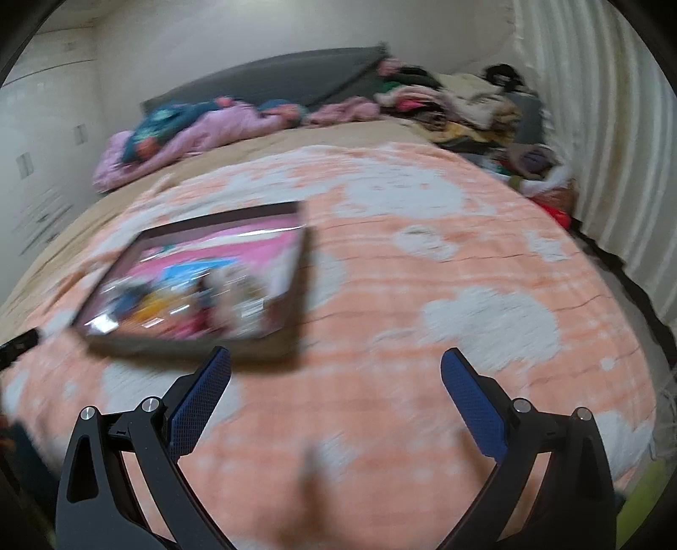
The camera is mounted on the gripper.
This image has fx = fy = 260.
Which is the far one, the box at (262,338) or the surface at (392,460)?
=> The box at (262,338)
how far away is the box at (262,338) from the surface at (392,460)
Report lengths in centimetres.
=> 12.0 centimetres
closer one? the surface at (197,100) / the surface at (246,176)
=> The surface at (246,176)
Determine the distance from the surface at (332,409) to the surface at (261,488). Report lengths in centimetres.
=> 7.7 centimetres
